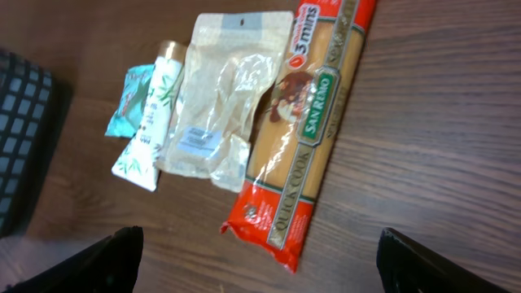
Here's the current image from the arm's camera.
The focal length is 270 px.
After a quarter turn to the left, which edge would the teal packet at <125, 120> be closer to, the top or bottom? bottom
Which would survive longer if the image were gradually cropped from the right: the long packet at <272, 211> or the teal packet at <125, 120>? the teal packet
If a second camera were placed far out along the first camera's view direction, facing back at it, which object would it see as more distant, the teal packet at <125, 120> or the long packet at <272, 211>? the long packet
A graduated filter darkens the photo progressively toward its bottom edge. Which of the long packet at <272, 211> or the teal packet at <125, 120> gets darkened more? the long packet
